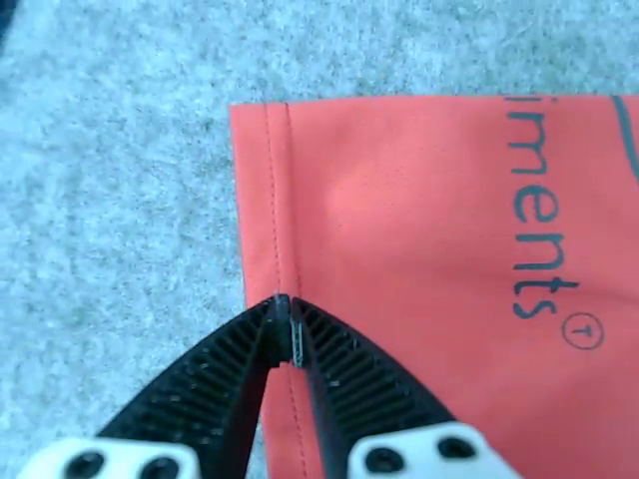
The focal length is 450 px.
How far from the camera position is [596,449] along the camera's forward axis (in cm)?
14.0

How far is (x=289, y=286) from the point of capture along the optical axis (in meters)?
0.141

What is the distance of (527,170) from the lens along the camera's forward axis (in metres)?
0.144

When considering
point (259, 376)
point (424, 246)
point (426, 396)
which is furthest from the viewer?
point (424, 246)

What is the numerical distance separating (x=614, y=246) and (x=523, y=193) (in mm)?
33

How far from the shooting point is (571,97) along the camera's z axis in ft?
0.476

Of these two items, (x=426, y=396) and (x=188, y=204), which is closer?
(x=426, y=396)

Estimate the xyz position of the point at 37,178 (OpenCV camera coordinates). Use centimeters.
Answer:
(-8.9, -1.8, 15.0)

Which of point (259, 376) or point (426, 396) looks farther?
point (259, 376)

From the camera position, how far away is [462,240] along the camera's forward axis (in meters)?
0.141

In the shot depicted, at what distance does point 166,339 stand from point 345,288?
0.200 feet

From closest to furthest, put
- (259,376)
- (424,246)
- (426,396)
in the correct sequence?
(426,396) < (259,376) < (424,246)

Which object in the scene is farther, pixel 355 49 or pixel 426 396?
pixel 355 49

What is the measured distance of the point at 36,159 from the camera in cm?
15.0

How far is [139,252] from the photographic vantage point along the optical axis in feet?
0.491

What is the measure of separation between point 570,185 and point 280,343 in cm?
10.3

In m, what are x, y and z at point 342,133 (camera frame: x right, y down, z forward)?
(0.011, -0.032, 0.144)

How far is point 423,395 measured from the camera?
88 mm

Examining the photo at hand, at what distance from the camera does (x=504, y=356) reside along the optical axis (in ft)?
0.463

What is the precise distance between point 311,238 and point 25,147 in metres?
0.099

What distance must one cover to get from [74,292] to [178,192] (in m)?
0.047

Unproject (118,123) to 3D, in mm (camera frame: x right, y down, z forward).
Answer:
(-63, -37, 152)

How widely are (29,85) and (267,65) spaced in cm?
7.9
